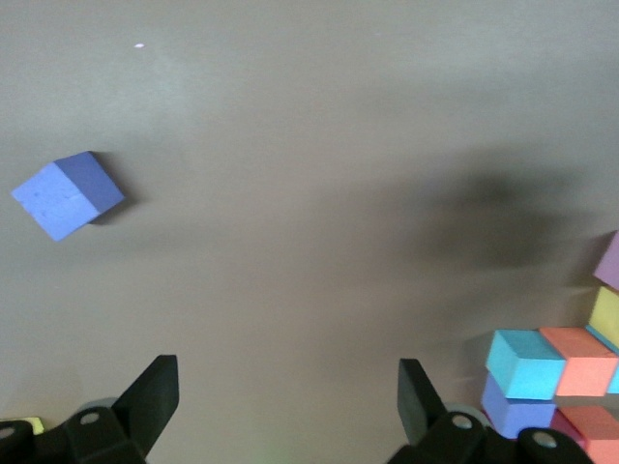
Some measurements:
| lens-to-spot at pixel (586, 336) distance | 48.1 cm |
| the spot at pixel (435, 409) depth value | 11.5 cm |
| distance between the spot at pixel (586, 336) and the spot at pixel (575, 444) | 48.6 cm |
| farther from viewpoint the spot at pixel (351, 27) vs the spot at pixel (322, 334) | the spot at pixel (322, 334) |
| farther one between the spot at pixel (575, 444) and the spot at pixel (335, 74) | the spot at pixel (335, 74) |
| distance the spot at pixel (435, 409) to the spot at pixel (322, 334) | 38.5 cm |
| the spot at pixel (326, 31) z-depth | 36.6 cm |
